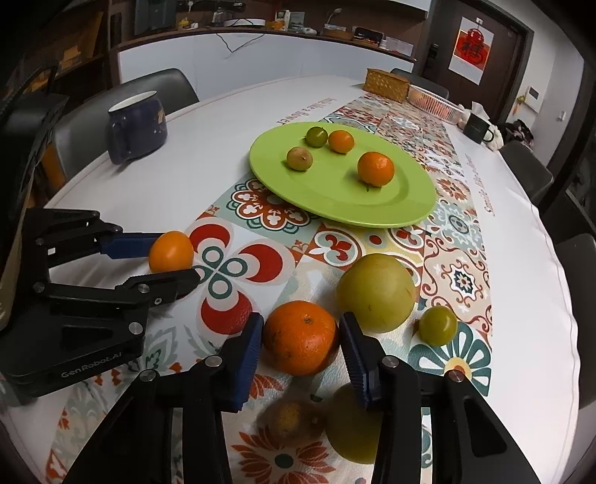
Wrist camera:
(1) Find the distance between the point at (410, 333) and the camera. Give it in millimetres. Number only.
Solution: 147
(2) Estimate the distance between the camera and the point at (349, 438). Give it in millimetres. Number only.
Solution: 75
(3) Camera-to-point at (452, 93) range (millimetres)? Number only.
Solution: 1398
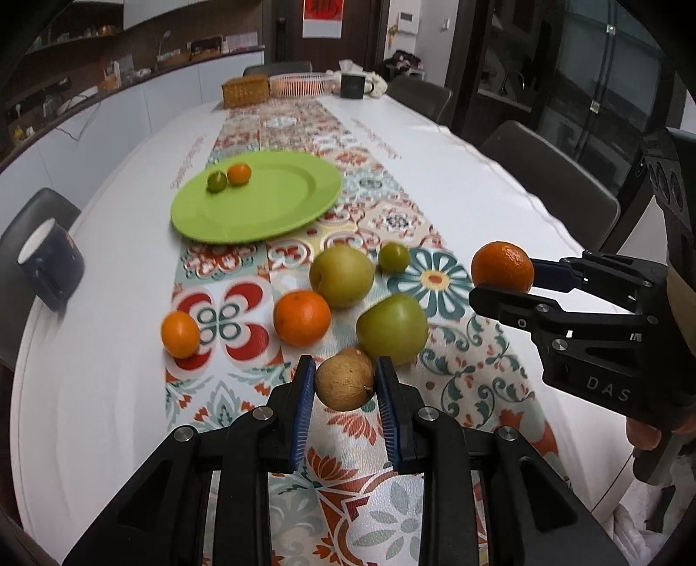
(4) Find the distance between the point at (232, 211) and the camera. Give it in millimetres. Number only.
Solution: 290
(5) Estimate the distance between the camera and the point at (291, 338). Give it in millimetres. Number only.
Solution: 176
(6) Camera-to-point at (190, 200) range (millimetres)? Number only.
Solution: 287
